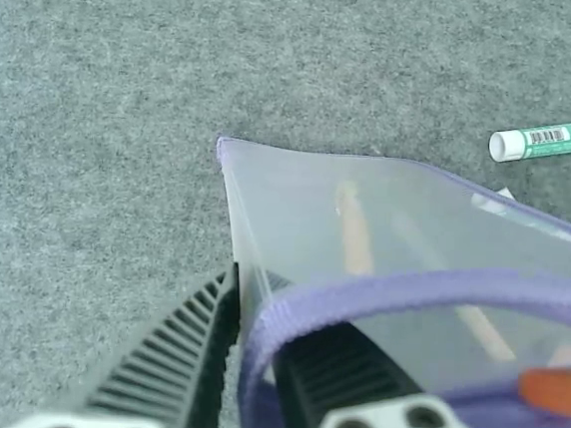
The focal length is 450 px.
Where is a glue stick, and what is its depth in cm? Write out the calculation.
Location: (532, 143)
Opposite edges: (542, 127), (545, 155)
Apparent size = sqrt((545 - 542)^2 + (155 - 127)^2) = 28 px
Physical size ≈ 1.8 cm
Depth = focal length * physical size / apparent size = 450 * 1.8 / 28 = 28.9 cm
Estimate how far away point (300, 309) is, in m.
0.102
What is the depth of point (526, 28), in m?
0.333
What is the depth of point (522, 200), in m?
0.298
